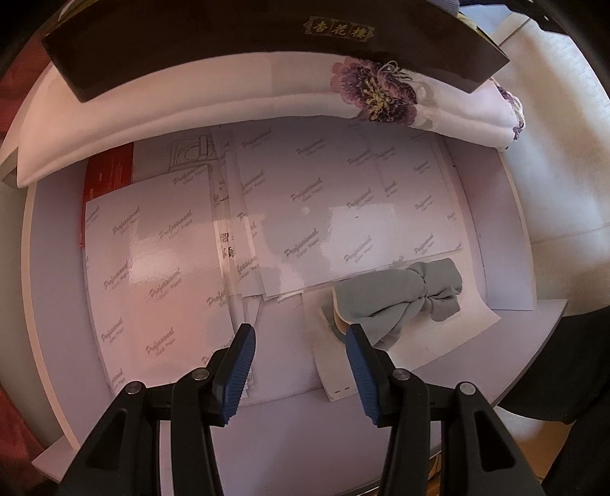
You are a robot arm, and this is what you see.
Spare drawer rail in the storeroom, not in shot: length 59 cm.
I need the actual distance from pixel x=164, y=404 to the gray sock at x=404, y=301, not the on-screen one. approx. 172 millimeters
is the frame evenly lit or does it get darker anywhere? It's uneven, with the lower and left parts dimmer and the floor at upper right brighter.
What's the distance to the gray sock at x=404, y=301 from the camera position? approx. 170 millimeters
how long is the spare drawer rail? The spare drawer rail is 59 cm long.
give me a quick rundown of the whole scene The wrist view looks down into an open, pale drawer holding white printed sheets, a red item at the left and a bundled grey cloth item at the right. A dark box with gold characters and a white floral fabric item sit across the top of the view. Two black gripper fingers with blue-grey tips reach in from the bottom.
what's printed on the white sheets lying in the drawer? They have a repeating grey script print that includes the word "Professional".
